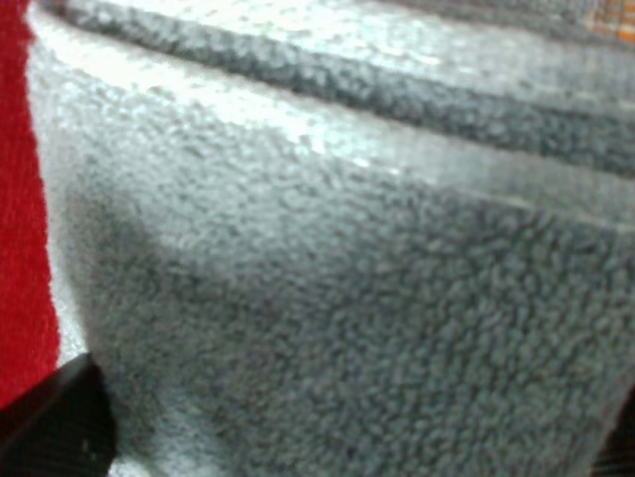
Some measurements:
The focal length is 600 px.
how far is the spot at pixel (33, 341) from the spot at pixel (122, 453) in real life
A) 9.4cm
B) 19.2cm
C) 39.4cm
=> A) 9.4cm
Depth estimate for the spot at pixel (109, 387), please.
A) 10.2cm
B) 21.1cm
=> A) 10.2cm
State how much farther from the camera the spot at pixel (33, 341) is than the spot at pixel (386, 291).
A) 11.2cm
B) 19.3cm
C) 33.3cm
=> A) 11.2cm
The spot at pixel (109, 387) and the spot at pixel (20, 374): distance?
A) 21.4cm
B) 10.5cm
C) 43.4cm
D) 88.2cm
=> B) 10.5cm
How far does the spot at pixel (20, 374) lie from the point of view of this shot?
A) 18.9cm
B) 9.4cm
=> A) 18.9cm
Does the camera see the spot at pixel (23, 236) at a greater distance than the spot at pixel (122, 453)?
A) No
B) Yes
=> B) Yes
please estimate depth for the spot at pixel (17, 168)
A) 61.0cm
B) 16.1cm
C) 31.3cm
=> B) 16.1cm
